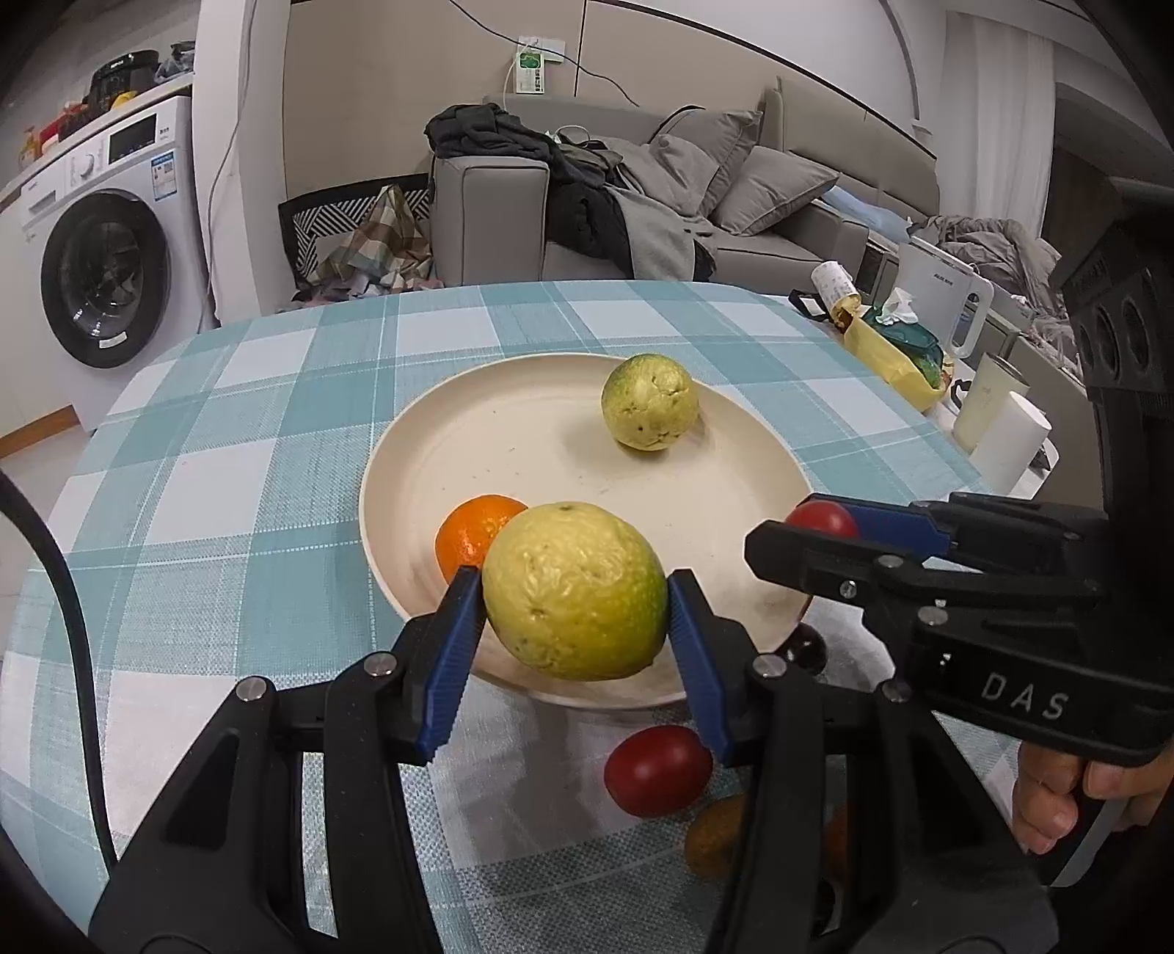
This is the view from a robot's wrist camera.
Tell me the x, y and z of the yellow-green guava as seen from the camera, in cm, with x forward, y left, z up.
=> [23.3, -4.0, 3.2]
